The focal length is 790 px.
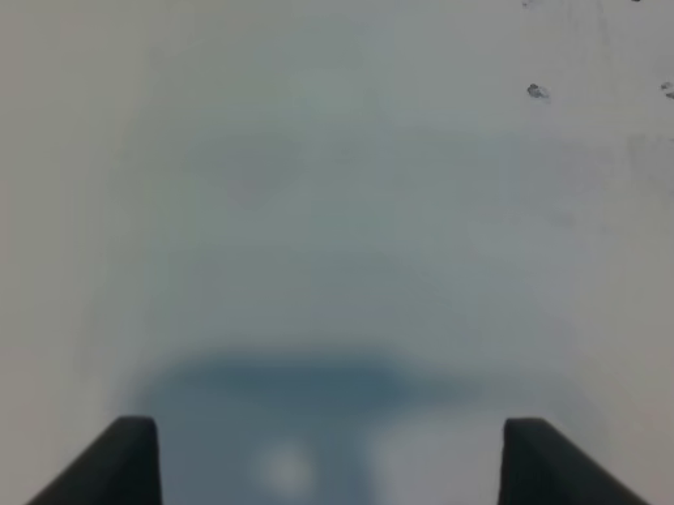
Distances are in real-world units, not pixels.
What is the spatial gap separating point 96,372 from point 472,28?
266 millimetres

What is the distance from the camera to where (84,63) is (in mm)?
394

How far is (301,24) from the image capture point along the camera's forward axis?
0.42 metres

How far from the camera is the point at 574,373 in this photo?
33.2 cm

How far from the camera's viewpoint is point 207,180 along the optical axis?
365 mm

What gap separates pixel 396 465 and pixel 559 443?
0.20 metres

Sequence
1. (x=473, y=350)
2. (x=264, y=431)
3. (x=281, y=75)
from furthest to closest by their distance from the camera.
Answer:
1. (x=281, y=75)
2. (x=473, y=350)
3. (x=264, y=431)

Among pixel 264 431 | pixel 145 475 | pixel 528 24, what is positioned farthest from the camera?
pixel 528 24

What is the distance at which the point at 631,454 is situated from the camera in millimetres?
316

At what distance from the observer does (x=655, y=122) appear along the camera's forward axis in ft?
1.35

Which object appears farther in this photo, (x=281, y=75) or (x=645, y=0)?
(x=645, y=0)

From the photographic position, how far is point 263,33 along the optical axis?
41.5 centimetres

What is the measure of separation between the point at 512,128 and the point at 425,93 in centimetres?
4.7

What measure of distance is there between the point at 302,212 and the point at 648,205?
165 millimetres

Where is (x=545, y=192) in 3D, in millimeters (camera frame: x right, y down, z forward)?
(99, -29, 380)

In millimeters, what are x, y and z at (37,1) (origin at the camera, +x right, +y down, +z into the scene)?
(-156, -131, 412)

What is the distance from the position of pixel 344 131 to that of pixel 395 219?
5.5 cm

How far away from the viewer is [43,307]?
32.6 centimetres

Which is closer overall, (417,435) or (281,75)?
(417,435)

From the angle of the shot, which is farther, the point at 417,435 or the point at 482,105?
the point at 482,105

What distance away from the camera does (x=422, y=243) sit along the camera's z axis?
35.9 centimetres

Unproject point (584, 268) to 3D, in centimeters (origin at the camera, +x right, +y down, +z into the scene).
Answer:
(11.1, 0.7, 36.0)

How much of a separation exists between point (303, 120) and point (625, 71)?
0.577 feet
